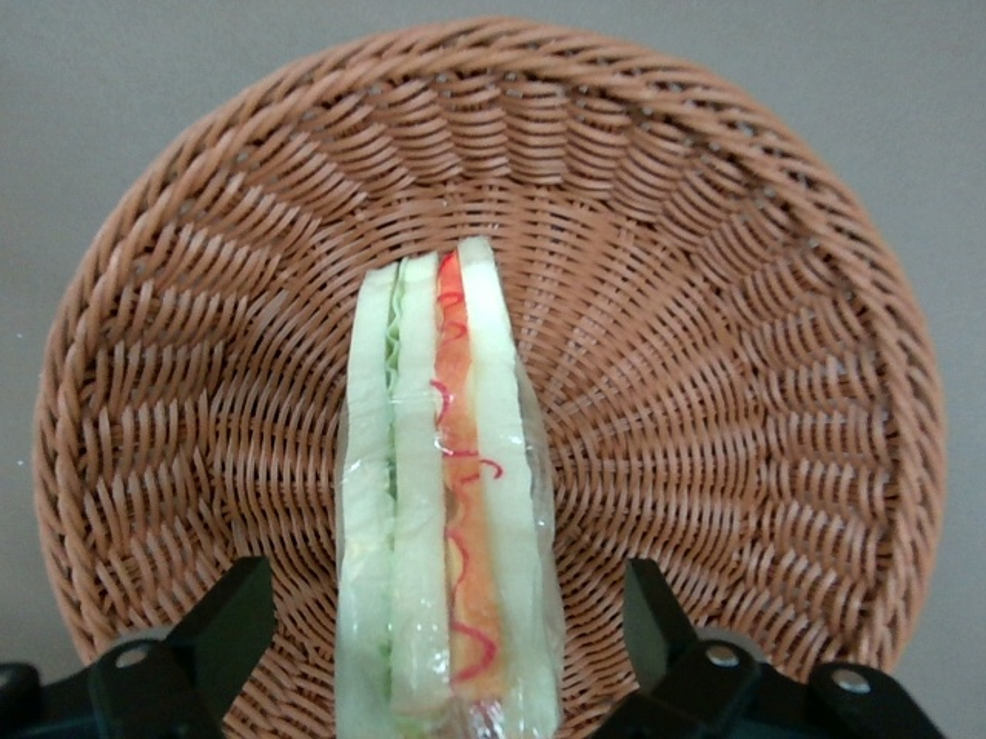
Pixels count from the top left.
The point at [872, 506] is 5 cm above the table.
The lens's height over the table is 24 cm.
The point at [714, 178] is 5 cm above the table.
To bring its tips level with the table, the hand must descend 8 cm.
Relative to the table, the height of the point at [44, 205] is 0 cm.
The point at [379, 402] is 8 cm above the table.
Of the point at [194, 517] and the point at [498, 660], the point at [194, 517] is lower.
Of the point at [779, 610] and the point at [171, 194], the point at [171, 194] is higher.
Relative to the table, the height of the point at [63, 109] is 0 cm.
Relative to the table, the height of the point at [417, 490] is 10 cm.
